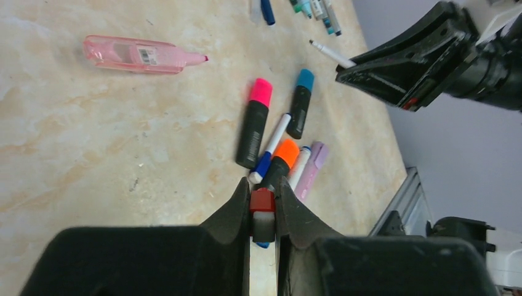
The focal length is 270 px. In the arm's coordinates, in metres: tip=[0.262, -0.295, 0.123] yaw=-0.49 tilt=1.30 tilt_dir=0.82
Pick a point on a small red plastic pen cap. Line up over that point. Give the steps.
Small red plastic pen cap: pixel (262, 201)
Where the gripper would land: (174, 200)
Offset right in the picture ≈ -0.023 m (measured parallel to the ground, though from here the point appears right of the landing spot)
Offset up in the picture ≈ -0.014 m
Picture right, in the arm's axes = (cos(yaw), sin(yaw)) = (cos(-0.49), sin(-0.49)) = (0.882, -0.471)
Picture up, in the arm's axes = (-sin(yaw), cos(yaw)) = (0.471, 0.882)
Move = offset right · picture right + offset up · picture up = -0.023 · (0.882, -0.471) + (-0.014) · (0.471, 0.882) = (-0.027, -0.002) m
New position = tip + move = (0.262, -0.295) + (-0.027, -0.002) = (0.235, -0.297) m
Distance to move = √((-0.027)² + (-0.002)²) = 0.027 m
Lined up to begin with (within 0.02 m)? 0.027 ≥ 0.02, so no
